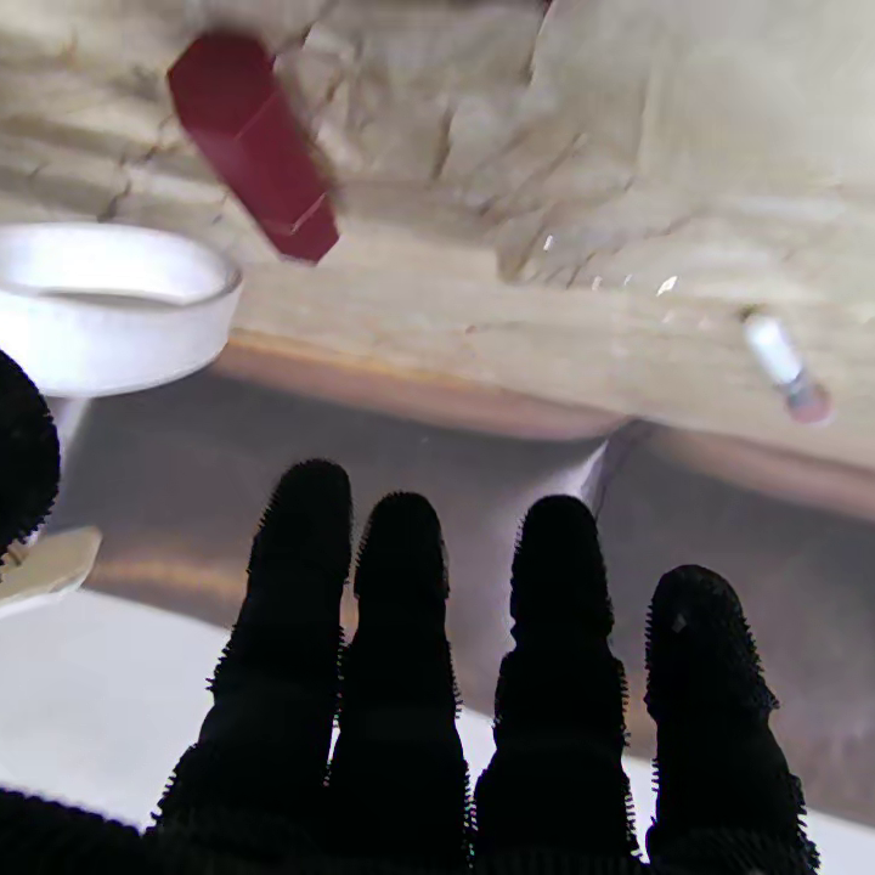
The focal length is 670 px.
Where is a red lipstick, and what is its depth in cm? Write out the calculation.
Position in the image: (253, 144)
Edge pixels: (212, 170), (303, 127)
Apparent size = √((303 − 212)² + (170 − 127)²) = 101 px
Real size ≈ 2.4 cm
Depth = focal length × real size / apparent size = 670 × 2.4 / 101 = 15.9 cm
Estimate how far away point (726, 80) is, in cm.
11.1
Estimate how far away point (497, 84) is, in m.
0.127
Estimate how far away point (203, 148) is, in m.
0.149
